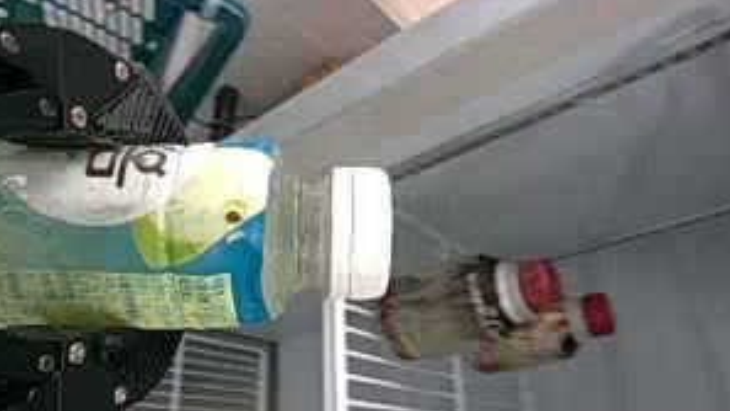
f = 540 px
Prompt: how long is the white cap near (x=360, y=203)
a) 4.0 cm
b) 2.1 cm
Response: a

Prompt: How long would a straight line from the white cap near (x=360, y=203) to the bottle near (x=158, y=237) be?
a) 12.3 cm
b) 5.7 cm
Response: b

Prompt: Could you tell me the width of the white cap near (x=360, y=203) in centimetres?
Response: 1.8 cm

Prompt: Estimate the distance between the camera and the bottle near (x=158, y=237).
a) 3.1 cm
b) 6.6 cm
c) 14.1 cm
Response: c

